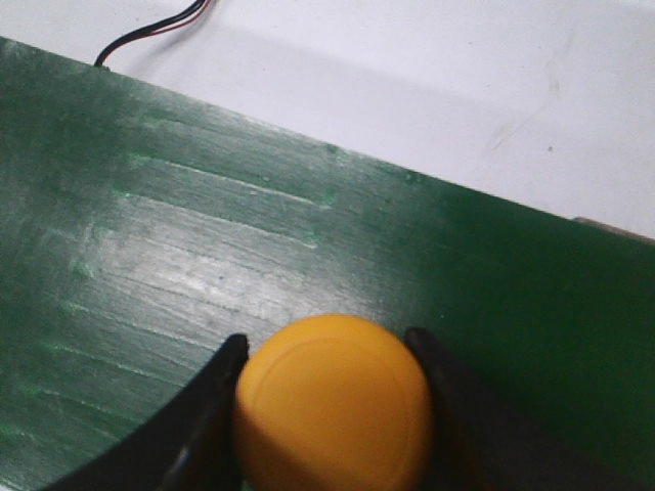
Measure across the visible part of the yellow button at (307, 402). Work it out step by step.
Physical size ≈ 3.5 cm
Opposite edges: (235, 402), (430, 402)
Size in pixels = 430 - 235 = 195 px
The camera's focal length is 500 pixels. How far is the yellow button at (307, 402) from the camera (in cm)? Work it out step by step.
Distance = focal length · physical size / size in pixels = 500 · 3.5 / 195 = 9.0 cm
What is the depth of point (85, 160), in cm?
18.3
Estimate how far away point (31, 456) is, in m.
0.162
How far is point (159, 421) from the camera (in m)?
0.079
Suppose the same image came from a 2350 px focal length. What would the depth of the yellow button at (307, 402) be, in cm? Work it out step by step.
Distance = focal length · physical size / size in pixels = 2350 · 3.5 / 195 = 42.2 cm
